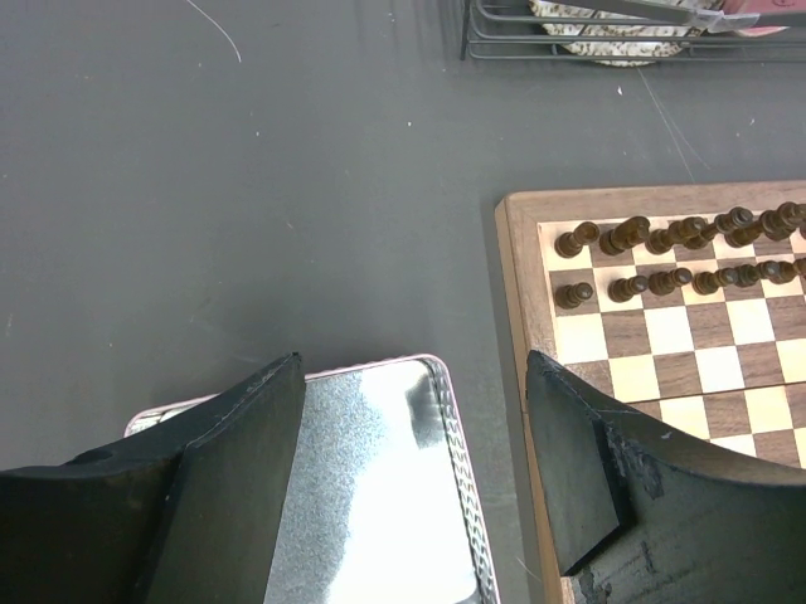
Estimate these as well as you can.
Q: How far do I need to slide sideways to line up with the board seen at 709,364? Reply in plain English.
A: It comes to 7.7 in right.
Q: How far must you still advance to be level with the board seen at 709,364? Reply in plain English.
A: Looks like 3.8 in.
